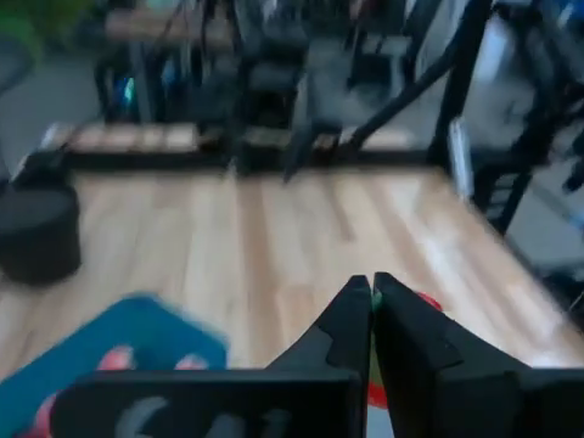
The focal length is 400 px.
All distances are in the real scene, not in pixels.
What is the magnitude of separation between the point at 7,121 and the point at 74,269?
3.079 m

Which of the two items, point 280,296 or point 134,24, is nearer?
point 280,296

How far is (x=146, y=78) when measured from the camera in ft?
6.580

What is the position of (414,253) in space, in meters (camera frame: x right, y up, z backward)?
(0.188, -0.053, -0.589)

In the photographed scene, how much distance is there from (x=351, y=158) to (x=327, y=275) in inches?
13.50

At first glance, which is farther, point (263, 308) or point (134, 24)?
point (134, 24)

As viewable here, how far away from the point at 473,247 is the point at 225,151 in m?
0.411

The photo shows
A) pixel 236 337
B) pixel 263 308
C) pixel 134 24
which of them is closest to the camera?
pixel 236 337

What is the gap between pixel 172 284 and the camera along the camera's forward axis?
0.514 m

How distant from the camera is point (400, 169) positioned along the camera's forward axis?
2.699ft

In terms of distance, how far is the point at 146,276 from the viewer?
1.714ft

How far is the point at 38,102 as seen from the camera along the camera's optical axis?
10.751 ft

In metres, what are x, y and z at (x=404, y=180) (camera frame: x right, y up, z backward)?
(0.229, 0.078, -0.781)

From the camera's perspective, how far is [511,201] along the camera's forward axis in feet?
2.928

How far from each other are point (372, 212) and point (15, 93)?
147.36 inches

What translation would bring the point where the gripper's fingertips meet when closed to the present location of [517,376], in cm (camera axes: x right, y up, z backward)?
(0.0, 0.5, 7.3)

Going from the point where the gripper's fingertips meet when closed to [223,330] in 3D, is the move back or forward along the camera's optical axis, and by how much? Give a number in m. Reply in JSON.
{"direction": "forward", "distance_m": 0.348}

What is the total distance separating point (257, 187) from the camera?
723 millimetres

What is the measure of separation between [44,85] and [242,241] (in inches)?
149.59

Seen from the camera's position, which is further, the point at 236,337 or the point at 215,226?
the point at 215,226

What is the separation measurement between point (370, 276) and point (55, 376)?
367 millimetres

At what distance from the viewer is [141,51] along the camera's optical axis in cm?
192.5

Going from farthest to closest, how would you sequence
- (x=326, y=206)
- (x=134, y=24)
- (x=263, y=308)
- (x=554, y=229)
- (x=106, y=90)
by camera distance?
(x=106, y=90)
(x=554, y=229)
(x=134, y=24)
(x=326, y=206)
(x=263, y=308)

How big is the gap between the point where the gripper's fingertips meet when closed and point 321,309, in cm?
39.1

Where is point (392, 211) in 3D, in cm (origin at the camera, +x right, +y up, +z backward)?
(17.9, 1.4, -68.6)

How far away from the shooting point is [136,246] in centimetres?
57.3

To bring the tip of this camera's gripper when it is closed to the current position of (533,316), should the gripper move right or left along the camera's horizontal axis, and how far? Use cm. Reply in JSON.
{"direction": "right", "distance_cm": 30.0}
